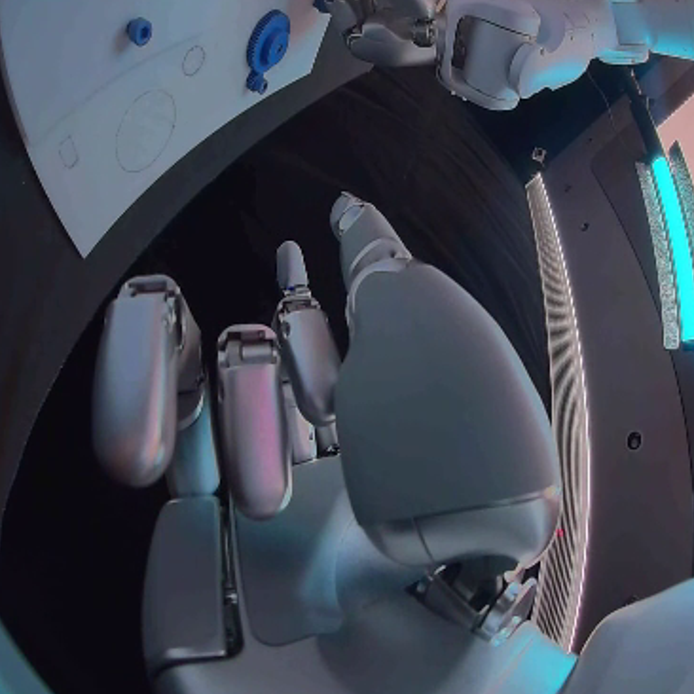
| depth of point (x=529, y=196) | 2.1 metres |
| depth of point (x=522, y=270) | 1.4 metres |
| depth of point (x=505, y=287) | 1.2 metres |
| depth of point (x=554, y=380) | 1.2 metres |
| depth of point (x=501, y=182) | 1.7 metres |
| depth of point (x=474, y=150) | 1.7 metres |
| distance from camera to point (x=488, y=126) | 2.0 metres |
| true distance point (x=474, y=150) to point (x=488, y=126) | 0.8 metres |
